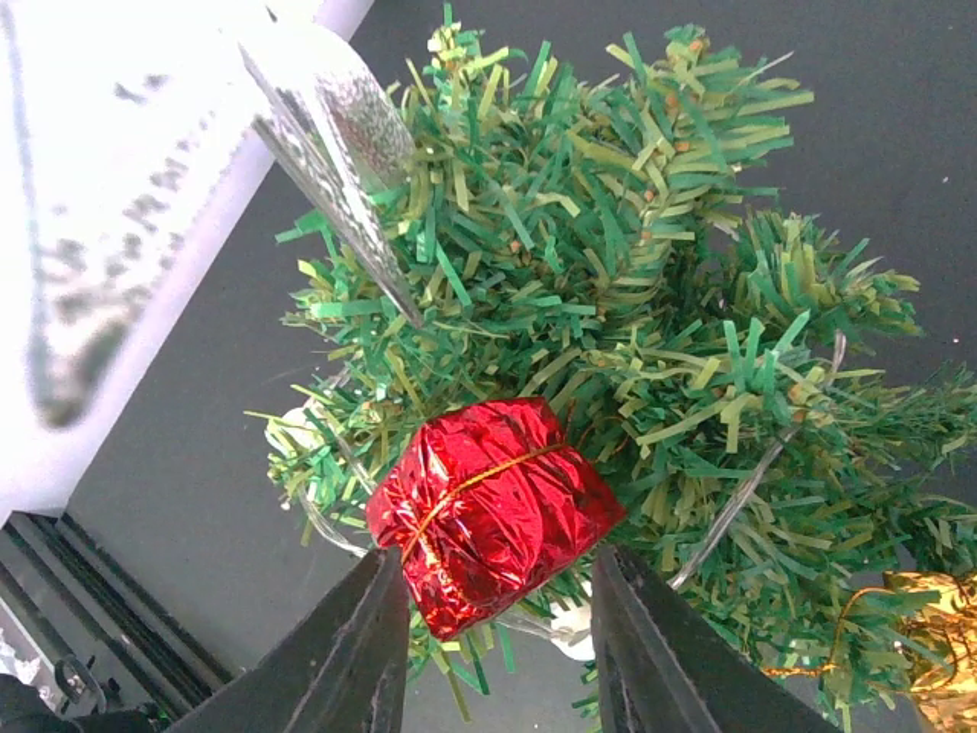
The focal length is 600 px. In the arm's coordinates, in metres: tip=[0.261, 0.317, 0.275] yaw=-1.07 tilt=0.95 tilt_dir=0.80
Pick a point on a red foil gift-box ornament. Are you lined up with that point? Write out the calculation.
Red foil gift-box ornament: at (490, 504)
Spot straight below the gripper: (514, 580)
Gap right in the image: about -0.001 m
Gap up in the image: about 0.012 m
Image right, in the arm's axes = (cos(yaw), sin(yaw)) = (cos(-1.07), sin(-1.07)) = (0.480, -0.877)
Image up, in the arm's axes = (-sin(yaw), cos(yaw)) = (0.877, 0.480)
Move = gap right * image right + gap up * image up = -0.001 * (0.480, -0.877) + 0.012 * (0.877, 0.480) = (0.010, 0.007) m
Target = tip + move = (0.261, 0.317) + (0.010, 0.007) = (0.271, 0.324) m
Length of the move = sqrt(0.010^2 + 0.007^2) = 0.012 m
Lined up (within 0.02 m)? 0.012 < 0.02, so yes
